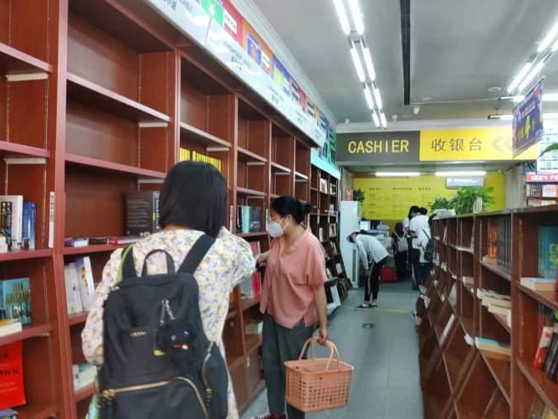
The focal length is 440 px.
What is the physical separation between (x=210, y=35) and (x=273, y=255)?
57.8 inches

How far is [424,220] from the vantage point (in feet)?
28.8

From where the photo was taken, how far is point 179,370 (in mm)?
1277

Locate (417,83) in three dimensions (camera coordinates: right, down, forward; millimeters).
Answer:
(2201, -2006, 6898)

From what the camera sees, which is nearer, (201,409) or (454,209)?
(201,409)

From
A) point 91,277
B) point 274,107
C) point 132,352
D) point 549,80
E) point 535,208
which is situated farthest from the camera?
point 549,80

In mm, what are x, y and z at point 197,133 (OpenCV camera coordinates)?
(-564, -522, 3020)

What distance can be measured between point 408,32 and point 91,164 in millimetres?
4173

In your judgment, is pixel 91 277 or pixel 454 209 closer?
pixel 91 277

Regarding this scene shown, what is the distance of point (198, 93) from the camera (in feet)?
11.7

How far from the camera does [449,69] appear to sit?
627 cm

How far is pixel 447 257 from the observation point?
4.90 m

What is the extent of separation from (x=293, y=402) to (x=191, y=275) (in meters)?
1.51

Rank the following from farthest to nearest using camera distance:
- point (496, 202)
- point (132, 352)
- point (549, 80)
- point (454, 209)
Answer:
point (496, 202) → point (549, 80) → point (454, 209) → point (132, 352)

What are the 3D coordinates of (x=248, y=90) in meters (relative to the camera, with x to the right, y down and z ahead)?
(-0.25, -1.00, 3.69)

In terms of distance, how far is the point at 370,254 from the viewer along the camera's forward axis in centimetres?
724

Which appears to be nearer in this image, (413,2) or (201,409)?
(201,409)

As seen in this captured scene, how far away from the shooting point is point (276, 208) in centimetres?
298

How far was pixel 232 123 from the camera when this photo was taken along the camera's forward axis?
141 inches

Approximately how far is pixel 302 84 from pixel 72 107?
15.7 ft

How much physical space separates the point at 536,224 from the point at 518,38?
4.38 m

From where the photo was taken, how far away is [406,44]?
5284 mm

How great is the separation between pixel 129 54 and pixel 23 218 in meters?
1.35
